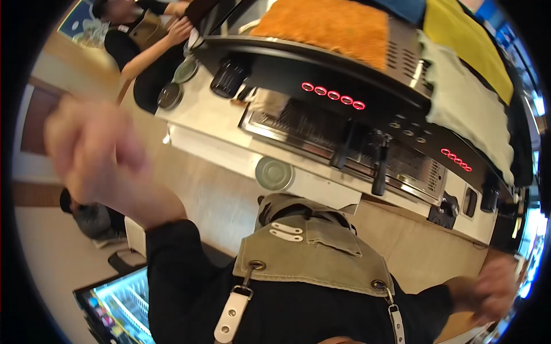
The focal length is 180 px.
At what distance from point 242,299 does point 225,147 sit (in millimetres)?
658

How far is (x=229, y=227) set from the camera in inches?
60.71

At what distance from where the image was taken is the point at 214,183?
155.7 centimetres

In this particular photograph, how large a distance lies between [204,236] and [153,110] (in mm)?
1306

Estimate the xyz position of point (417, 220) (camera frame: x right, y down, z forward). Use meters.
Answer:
(1.311, 0.457, 1.308)

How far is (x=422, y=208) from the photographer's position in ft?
1.756

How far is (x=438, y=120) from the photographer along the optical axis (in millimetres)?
146

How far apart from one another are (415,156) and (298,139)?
0.377 meters

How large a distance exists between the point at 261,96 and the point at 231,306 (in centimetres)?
48.9

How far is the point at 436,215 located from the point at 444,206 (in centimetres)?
5.8

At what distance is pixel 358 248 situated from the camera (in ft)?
0.999

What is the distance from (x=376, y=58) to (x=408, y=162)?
0.406m

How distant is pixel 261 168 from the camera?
26.18 inches

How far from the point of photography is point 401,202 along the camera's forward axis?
54.8cm

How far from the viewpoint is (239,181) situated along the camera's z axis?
1541 millimetres

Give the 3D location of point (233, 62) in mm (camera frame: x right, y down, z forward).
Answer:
(-75, -169, 223)

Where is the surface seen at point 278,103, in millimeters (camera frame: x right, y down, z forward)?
(-11, -188, 452)

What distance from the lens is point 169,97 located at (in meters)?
0.663
